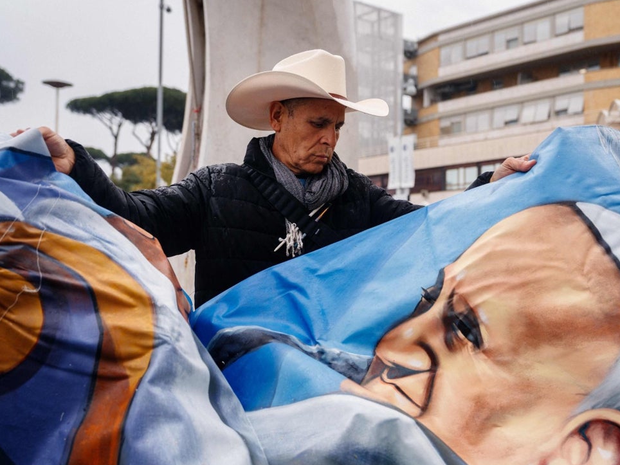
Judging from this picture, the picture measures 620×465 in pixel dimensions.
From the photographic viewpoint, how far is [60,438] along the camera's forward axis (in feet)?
4.36

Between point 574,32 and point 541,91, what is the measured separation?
3543 millimetres

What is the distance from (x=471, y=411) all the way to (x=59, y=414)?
920 mm

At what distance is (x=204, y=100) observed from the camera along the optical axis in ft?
21.5

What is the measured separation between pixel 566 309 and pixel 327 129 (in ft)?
3.61

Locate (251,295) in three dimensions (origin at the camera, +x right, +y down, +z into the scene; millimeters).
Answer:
(-175, 187, 2146)

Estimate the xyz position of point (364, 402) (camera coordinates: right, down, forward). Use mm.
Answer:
(115, 354, 1499)

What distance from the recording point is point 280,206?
248 cm

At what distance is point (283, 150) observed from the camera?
258 cm

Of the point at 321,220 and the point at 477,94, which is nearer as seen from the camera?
the point at 321,220

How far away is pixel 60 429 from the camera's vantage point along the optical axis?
1335mm

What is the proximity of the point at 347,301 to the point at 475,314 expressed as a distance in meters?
0.39

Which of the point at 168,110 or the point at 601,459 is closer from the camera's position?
the point at 601,459

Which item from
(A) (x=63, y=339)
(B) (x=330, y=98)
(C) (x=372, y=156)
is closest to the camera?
(A) (x=63, y=339)

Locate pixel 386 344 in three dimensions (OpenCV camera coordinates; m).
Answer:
(0.20, 0.30, 1.91)

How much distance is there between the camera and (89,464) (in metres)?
1.31

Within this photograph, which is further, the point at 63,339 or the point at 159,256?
the point at 159,256

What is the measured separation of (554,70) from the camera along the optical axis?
42.1m

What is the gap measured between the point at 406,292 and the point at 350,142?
14.4 ft

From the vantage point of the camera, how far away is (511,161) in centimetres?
229

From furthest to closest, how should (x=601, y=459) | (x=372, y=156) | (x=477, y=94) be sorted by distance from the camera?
(x=477, y=94), (x=372, y=156), (x=601, y=459)

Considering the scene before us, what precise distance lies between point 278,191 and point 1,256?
1.22m

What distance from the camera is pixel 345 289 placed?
2137 mm
